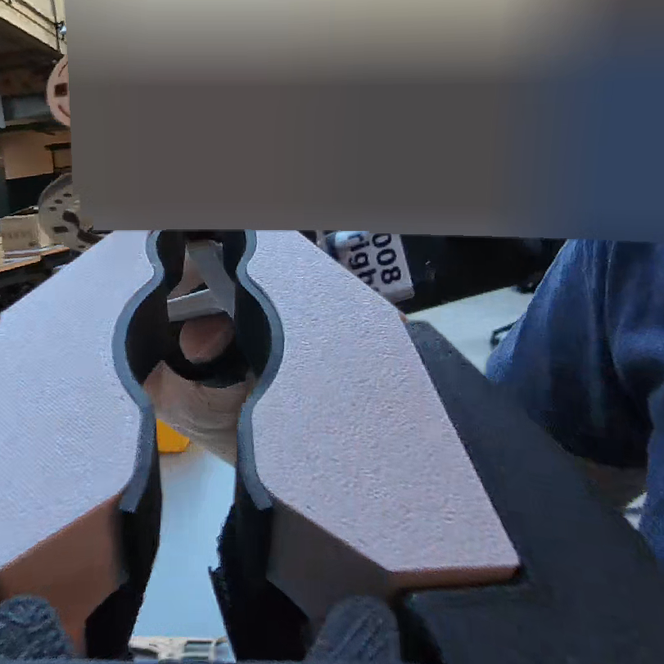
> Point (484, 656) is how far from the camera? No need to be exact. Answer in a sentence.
Point (484, 656) is at a depth of 6 centimeters.
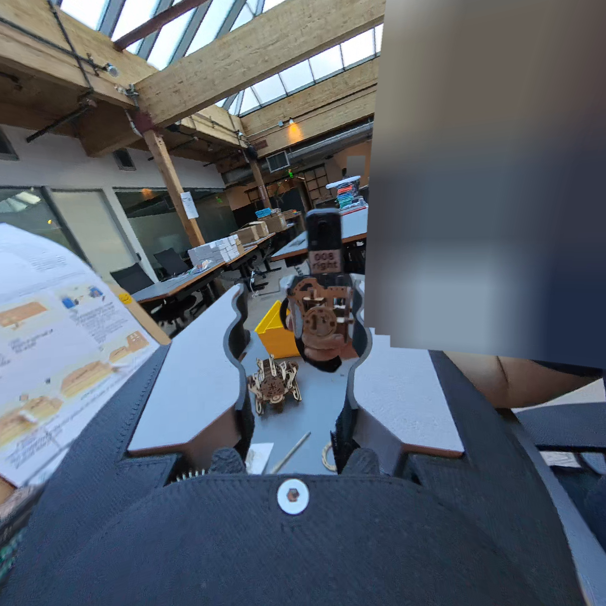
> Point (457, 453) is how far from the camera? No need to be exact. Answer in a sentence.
Point (457, 453) is at a depth of 6 centimeters.
